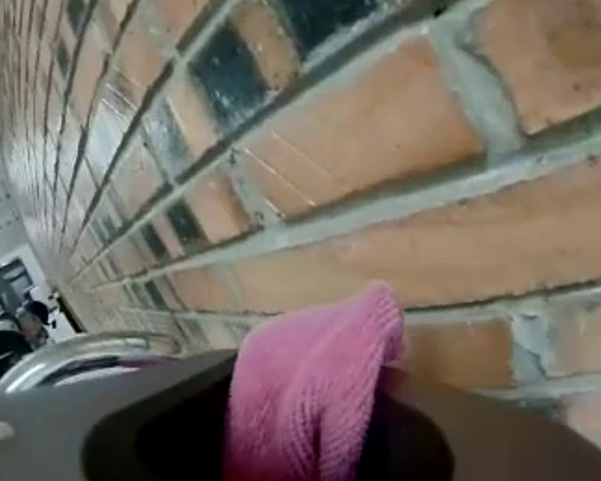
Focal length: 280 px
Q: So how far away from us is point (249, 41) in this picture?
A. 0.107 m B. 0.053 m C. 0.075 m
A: A
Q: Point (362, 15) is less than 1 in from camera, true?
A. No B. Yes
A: A
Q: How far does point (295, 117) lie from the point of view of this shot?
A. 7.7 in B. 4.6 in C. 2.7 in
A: B
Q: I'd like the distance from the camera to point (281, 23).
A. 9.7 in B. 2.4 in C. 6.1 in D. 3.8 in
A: D
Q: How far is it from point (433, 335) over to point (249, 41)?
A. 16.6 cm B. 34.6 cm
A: A
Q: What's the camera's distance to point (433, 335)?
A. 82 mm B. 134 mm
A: B
